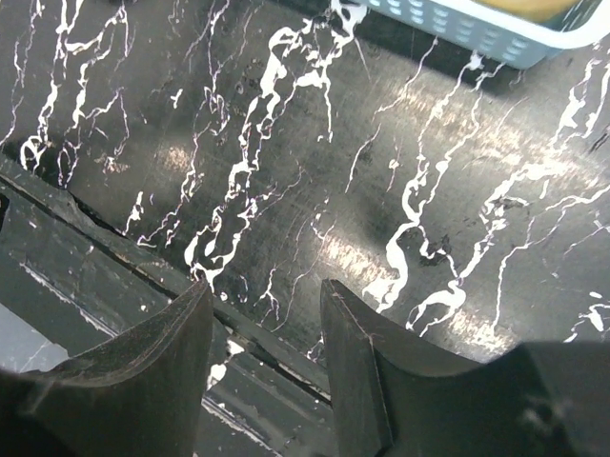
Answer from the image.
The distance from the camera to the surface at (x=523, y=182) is 27.8 cm.
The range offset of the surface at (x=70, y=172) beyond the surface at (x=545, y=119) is 10.2 cm.
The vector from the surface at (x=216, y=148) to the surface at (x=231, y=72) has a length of 5.9 cm.
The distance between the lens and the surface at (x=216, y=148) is 33.2 cm.
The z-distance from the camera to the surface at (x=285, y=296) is 33.1 cm.
